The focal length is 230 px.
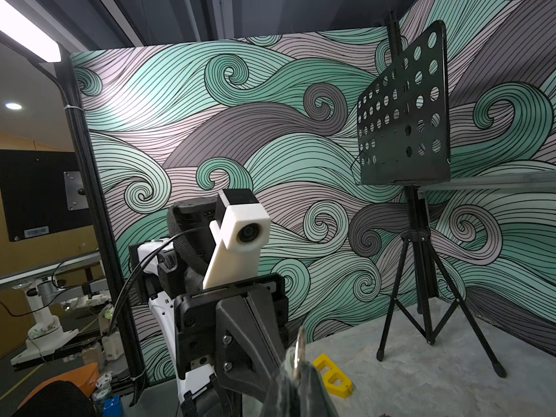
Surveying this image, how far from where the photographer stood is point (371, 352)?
0.612 m

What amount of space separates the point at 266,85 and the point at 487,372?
905mm

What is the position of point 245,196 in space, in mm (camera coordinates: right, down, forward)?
(-26, -10, 198)

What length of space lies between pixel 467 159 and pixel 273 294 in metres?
0.749

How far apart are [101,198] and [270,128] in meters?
0.534

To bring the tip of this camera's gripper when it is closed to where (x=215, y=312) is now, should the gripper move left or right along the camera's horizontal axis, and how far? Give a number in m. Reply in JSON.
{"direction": "left", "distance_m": 0.059}

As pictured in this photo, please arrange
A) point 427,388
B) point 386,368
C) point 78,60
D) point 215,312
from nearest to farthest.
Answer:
point 215,312 < point 427,388 < point 386,368 < point 78,60

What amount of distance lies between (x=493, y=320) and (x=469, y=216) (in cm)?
29.0

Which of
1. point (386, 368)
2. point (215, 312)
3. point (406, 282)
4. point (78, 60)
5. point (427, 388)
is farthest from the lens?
point (406, 282)

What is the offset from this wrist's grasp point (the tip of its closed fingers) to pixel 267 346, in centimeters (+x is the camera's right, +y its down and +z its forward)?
(-1.7, 3.7, 6.5)

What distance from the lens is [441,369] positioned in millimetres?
517

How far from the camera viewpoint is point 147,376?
74.1 cm

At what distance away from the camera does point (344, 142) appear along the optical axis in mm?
805

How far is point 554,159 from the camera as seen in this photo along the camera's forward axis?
466 mm

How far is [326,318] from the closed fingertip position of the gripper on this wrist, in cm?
80.8

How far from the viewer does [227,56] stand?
2.421 ft

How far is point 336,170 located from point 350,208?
0.442 ft

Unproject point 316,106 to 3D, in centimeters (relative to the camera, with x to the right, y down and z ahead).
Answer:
(13.4, -32.6, 78.8)

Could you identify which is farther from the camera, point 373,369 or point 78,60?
point 78,60

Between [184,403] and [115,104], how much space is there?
73.1 centimetres

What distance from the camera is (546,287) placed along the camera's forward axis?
0.524 meters

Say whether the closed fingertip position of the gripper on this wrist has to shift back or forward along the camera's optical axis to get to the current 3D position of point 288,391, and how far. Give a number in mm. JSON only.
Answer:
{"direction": "back", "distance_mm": 22}

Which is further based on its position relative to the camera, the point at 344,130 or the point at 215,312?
the point at 344,130

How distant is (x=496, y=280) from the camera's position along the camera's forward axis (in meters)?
0.636

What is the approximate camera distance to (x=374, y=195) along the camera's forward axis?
32.35 inches

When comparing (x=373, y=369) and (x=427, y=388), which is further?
(x=373, y=369)

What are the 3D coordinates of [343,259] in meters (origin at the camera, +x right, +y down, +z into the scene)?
(0.236, 0.166, 0.820)
